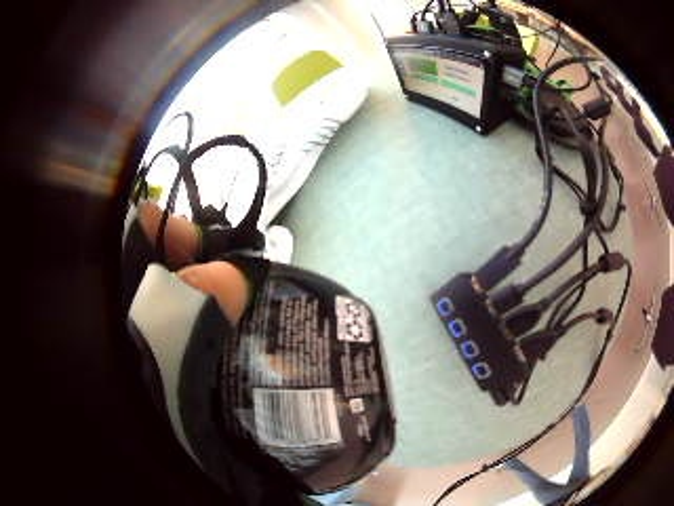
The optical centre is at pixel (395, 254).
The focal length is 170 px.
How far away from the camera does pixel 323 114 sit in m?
0.159

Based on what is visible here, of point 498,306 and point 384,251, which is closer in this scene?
point 498,306

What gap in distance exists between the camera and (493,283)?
10.0 centimetres

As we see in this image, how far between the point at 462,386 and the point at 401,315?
0.097 m

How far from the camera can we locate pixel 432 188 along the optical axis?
0.496 ft

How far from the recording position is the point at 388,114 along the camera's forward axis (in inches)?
7.11

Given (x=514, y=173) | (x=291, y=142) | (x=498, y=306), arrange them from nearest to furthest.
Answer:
(x=498, y=306), (x=514, y=173), (x=291, y=142)

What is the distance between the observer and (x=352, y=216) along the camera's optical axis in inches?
7.03

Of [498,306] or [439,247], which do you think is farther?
[439,247]

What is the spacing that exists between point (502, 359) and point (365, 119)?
0.304 metres

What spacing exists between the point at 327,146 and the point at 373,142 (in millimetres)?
81

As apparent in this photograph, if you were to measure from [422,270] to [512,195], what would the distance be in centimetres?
10.9

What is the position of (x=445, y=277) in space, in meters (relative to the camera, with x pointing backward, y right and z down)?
(-0.142, 0.043, 0.019)

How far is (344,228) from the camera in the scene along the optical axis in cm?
18.1

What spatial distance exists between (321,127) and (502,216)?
23.0 centimetres

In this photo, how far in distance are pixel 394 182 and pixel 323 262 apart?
4.62 inches

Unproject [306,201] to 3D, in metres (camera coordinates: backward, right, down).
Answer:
(-0.208, -0.120, -0.073)

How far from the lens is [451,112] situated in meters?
0.141

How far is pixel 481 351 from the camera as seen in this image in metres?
0.098

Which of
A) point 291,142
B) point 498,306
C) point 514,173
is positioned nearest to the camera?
point 498,306

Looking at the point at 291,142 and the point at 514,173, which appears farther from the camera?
the point at 291,142

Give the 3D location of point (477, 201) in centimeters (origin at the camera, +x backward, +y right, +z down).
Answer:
(-13.7, 7.2, -4.7)

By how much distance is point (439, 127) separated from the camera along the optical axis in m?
0.154
